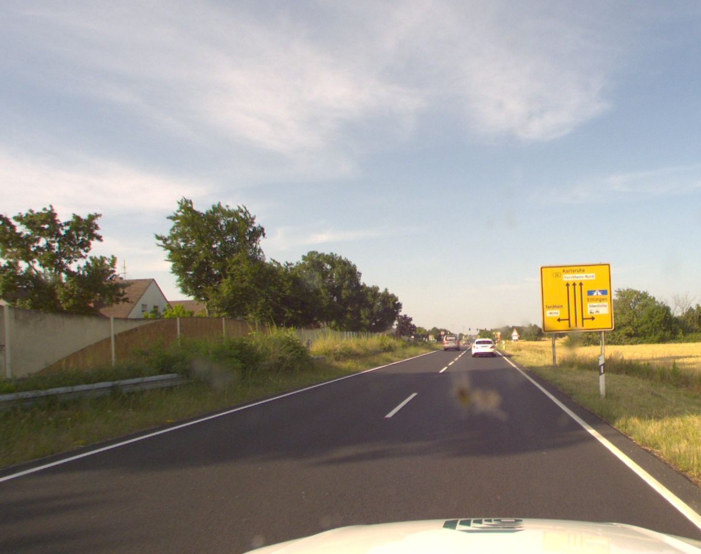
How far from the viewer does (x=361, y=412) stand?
10.1 m

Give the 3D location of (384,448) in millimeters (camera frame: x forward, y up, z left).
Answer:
(6677, -2359, -491)

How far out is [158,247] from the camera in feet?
178

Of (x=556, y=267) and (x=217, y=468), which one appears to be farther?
(x=556, y=267)

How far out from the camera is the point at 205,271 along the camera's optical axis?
5584 cm

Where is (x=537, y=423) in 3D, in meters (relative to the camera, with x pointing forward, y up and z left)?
(7.69, -2.47, -3.20)

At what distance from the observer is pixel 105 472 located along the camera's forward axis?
6475 mm

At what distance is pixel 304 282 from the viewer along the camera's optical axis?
73516mm

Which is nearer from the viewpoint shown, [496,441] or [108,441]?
[496,441]

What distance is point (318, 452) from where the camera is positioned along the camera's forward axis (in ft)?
21.9

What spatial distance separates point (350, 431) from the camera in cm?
807

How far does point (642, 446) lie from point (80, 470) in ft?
23.3

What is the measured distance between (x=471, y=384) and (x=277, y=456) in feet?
31.0

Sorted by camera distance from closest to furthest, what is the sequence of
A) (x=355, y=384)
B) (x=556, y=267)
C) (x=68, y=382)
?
(x=68, y=382) < (x=355, y=384) < (x=556, y=267)

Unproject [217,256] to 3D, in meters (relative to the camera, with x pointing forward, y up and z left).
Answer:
(53.79, 1.71, 12.29)

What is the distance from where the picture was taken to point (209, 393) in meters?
13.3

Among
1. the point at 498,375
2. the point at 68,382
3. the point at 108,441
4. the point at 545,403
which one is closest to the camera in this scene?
the point at 108,441

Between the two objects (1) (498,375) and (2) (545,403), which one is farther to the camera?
(1) (498,375)

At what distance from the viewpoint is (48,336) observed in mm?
27291

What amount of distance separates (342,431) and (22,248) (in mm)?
30316

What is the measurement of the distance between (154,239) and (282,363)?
37.7 metres

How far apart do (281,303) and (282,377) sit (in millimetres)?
50519

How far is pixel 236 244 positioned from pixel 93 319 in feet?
83.5
